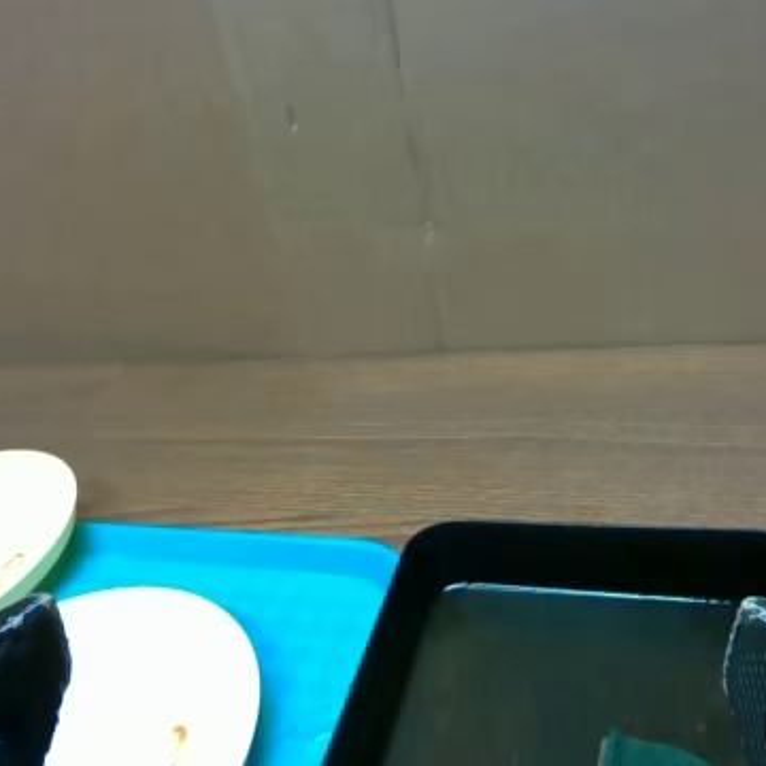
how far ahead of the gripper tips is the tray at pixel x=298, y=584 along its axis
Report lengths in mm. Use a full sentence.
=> Along the gripper's pointing direction, the tray at pixel x=298, y=584 lies ahead of the fingertips by 230 mm.
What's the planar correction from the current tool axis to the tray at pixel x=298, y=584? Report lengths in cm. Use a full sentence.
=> Aligning the claw with the tray at pixel x=298, y=584 in the end effector's frame takes 5.4 cm to the left and 19.2 cm down.
